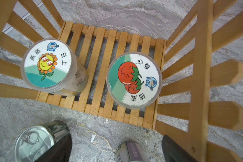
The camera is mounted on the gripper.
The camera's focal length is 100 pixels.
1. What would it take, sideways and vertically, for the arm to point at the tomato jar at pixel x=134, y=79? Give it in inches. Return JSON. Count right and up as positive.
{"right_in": 1.0, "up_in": 1.2}
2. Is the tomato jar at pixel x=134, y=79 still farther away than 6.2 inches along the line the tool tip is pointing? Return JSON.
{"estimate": false}
